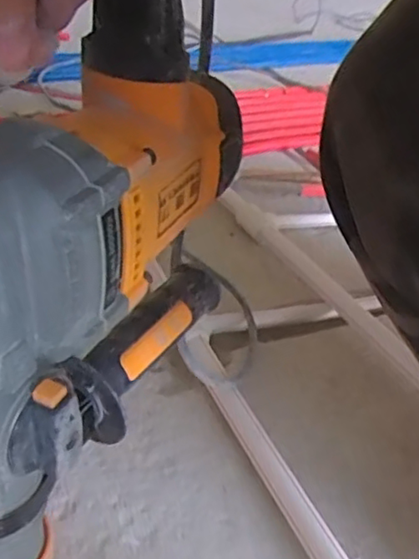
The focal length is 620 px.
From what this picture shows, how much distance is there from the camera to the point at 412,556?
51.7cm

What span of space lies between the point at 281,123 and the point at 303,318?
1.972ft

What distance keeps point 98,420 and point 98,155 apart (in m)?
0.17

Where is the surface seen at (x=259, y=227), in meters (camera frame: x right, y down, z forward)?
(0.068, -0.073, 0.898)

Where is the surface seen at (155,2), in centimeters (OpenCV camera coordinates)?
(-2.5, -12.2, 27.3)

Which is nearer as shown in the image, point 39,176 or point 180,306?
point 39,176

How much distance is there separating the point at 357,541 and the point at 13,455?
378 mm

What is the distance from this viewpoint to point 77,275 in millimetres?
249

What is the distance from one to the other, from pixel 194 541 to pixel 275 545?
6.7cm

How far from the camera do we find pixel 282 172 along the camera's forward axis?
1.04 m

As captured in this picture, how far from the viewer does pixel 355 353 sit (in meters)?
0.73

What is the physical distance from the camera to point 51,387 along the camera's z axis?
0.24 metres

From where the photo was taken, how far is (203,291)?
1.371 ft

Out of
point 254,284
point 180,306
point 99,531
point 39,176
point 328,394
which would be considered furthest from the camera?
point 254,284

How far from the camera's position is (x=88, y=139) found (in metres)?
0.26

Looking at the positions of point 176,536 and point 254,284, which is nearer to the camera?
point 176,536

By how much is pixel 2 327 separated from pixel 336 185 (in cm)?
16.3

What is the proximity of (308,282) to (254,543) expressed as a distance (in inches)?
15.74

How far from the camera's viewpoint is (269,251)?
35.14 inches

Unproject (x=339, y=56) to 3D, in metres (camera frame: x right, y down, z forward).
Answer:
(0.342, -0.599, 1.725)

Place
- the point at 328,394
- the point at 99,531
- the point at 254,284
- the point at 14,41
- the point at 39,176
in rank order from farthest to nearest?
the point at 254,284 > the point at 328,394 > the point at 99,531 > the point at 39,176 > the point at 14,41

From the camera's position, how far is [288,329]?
0.74m
